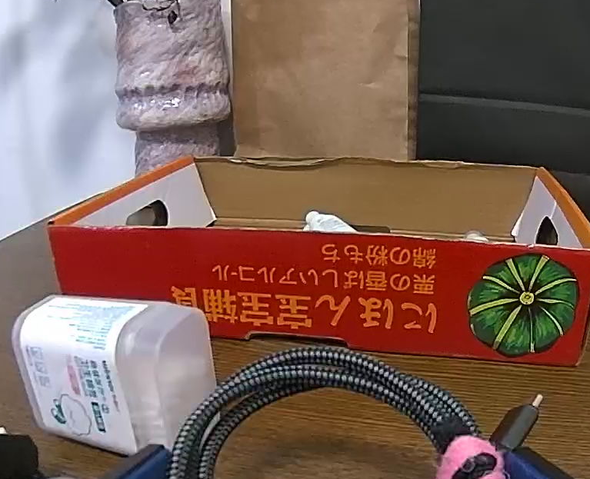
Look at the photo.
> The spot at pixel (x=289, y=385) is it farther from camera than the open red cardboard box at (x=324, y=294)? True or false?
False
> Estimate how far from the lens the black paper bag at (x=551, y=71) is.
48.4 centimeters
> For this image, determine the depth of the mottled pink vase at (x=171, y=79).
60.0 centimeters
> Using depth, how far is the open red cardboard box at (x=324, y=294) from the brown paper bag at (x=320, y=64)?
36.5 centimeters
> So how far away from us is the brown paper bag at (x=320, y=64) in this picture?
60.2 centimeters
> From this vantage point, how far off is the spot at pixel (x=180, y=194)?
52.0 centimeters
